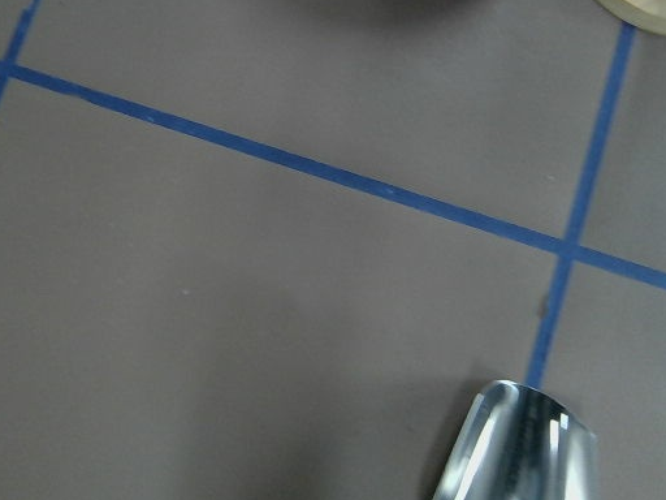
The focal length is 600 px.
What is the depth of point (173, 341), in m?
0.39
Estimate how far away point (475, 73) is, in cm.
40.5
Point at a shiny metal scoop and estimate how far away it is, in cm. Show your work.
Position in the image: (523, 458)
Edge pixels: (454, 448), (595, 448)
Size in the image = 595 - 454 = 141 px
Actual size ≈ 8.7 cm
Distance from the camera = focal length · actual size / size in the image = 600 · 8.7 / 141 = 37.0 cm
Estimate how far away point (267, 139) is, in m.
0.41
